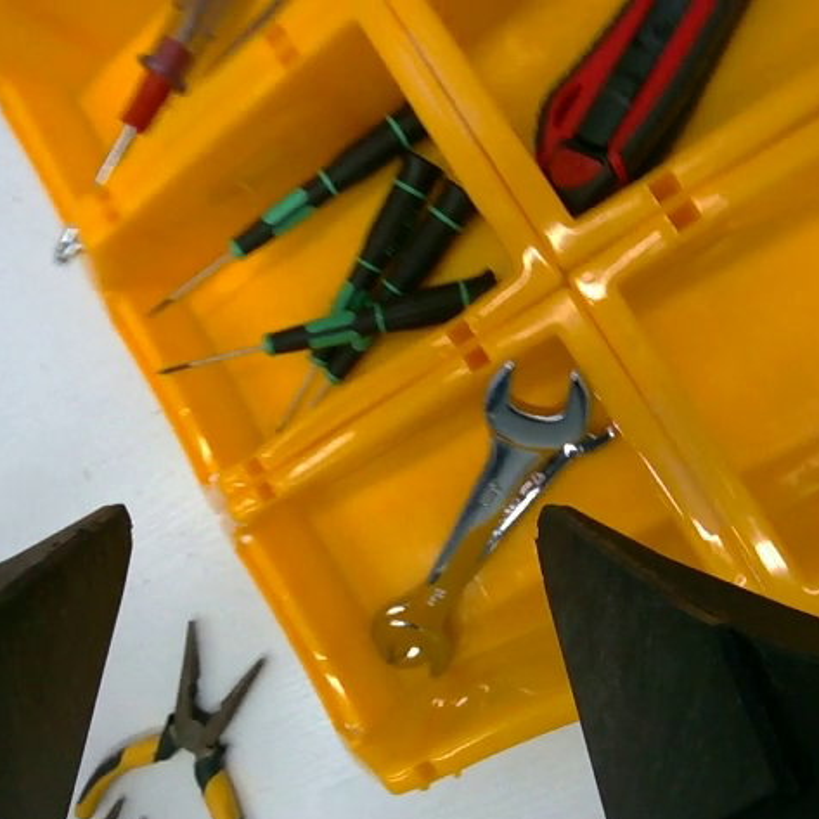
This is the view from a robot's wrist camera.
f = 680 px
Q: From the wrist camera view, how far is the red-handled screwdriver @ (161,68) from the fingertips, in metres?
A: 0.240
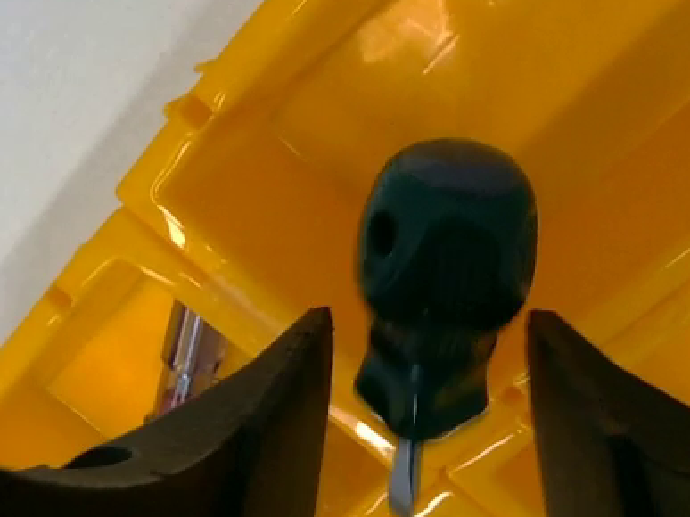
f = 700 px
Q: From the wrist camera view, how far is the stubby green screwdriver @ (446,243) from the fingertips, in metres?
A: 0.025
